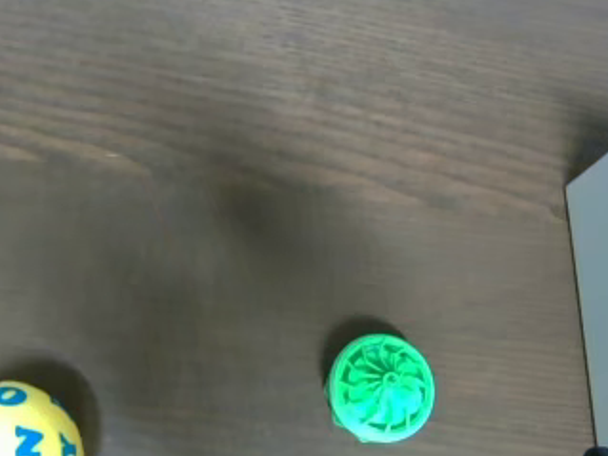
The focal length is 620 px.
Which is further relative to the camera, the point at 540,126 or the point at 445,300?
the point at 540,126

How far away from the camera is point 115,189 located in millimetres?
342

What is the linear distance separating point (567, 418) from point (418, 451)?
0.088 meters

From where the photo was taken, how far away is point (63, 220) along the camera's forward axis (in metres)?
0.329

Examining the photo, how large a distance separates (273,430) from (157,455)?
5.8 centimetres

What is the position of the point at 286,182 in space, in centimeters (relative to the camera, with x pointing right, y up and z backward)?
(-1.1, 2.6, -36.5)

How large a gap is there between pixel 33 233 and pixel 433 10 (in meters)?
0.304

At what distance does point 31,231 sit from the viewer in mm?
323

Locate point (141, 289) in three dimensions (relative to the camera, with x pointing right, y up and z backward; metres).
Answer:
(-0.086, -0.032, -0.322)

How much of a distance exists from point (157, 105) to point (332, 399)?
0.199 meters

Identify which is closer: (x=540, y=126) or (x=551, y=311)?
(x=551, y=311)

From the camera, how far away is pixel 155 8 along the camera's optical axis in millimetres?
398

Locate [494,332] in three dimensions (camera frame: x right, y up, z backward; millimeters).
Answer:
(106, -59, -351)

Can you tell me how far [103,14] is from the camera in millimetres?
389

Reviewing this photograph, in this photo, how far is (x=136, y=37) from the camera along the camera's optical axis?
15.21 inches

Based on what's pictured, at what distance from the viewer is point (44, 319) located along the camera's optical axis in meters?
0.306

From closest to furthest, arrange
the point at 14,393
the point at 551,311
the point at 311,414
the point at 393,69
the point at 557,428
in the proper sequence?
the point at 14,393 → the point at 311,414 → the point at 557,428 → the point at 551,311 → the point at 393,69

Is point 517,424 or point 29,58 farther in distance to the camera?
point 29,58

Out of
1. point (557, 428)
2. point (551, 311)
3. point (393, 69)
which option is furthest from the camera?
point (393, 69)

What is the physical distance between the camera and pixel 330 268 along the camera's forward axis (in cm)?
34.8

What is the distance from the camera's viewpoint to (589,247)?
36.8 centimetres

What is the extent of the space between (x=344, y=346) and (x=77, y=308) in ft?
0.463

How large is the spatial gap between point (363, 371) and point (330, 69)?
0.657ft
